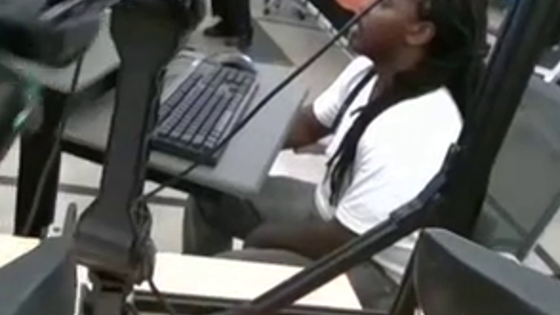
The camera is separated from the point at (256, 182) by 101 cm.
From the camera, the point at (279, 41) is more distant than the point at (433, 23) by 365 cm.
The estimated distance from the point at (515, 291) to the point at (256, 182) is 93 cm.
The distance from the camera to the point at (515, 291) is 9 cm.
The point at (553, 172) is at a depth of 153 cm.
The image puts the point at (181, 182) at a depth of 99 cm.
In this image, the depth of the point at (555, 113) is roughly 158 cm.
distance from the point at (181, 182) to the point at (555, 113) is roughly 101 cm
